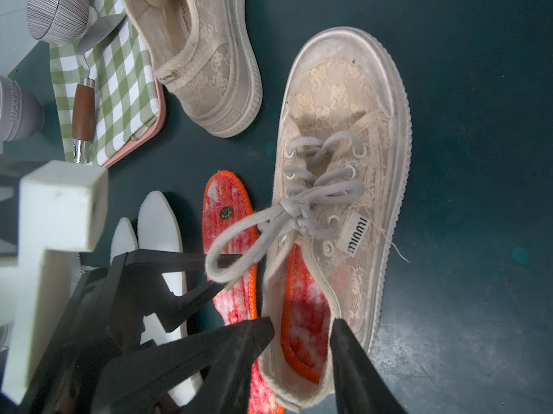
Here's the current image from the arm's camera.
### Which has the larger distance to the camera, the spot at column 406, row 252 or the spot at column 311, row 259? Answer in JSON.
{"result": "spot at column 406, row 252"}

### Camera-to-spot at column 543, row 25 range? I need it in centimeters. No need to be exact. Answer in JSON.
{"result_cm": 15}

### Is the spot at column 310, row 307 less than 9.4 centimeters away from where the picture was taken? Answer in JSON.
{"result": false}

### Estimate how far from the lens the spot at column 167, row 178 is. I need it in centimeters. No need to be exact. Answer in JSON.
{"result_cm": 32}

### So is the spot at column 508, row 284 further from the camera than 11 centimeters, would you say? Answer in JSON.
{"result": true}

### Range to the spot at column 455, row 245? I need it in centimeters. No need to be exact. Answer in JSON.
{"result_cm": 17}

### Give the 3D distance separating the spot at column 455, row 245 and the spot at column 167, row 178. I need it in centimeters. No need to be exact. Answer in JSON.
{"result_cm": 32}

